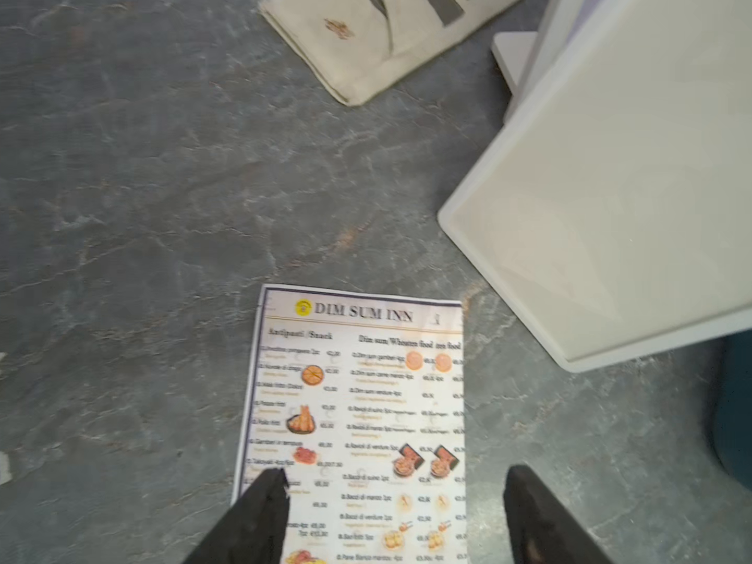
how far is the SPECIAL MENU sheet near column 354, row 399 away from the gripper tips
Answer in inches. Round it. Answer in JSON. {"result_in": 7}
